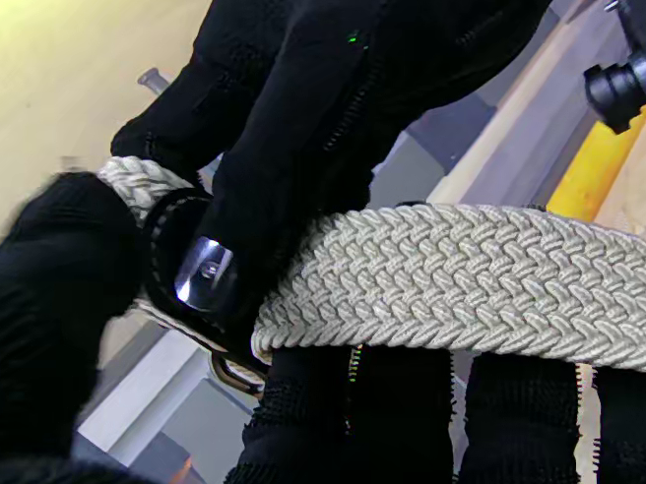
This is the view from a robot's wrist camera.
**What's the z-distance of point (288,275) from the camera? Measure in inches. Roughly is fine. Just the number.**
5

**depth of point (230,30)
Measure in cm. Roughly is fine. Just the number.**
16

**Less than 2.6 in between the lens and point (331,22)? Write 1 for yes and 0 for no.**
0

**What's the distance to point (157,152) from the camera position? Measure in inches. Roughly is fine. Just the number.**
6

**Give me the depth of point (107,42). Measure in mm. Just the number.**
489

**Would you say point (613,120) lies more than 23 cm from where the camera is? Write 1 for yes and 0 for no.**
0

